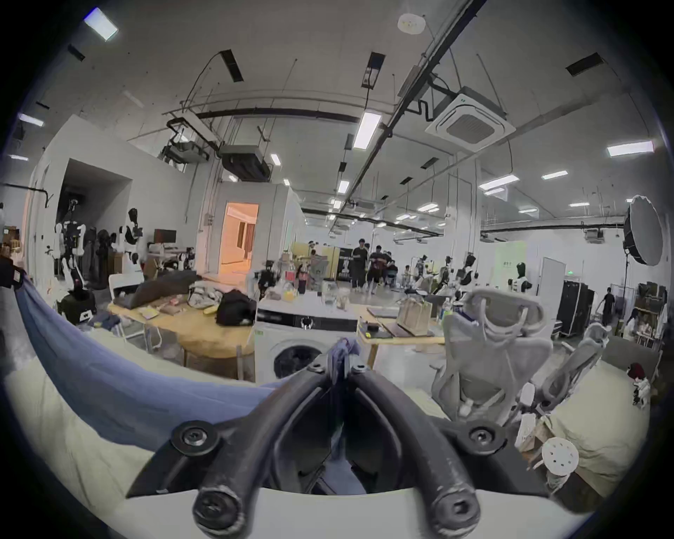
Query: How far from the camera would you say the point at (497,311) is in meters? Digits only.
Result: 0.58
Query: what is distance between the point at (302,166) and the point at (218,304)
(in meters) Digits only.
Result: 7.61
Query: How far does the camera sit from the point at (302,166) in meters? Digits only.
Result: 7.28
Query: How far does the point at (315,136) lie from the point of view of this shot in meters? Digits only.
Result: 5.71
Query: From the camera, how far is the point at (477,352) in meters? Digits only.
Result: 0.64
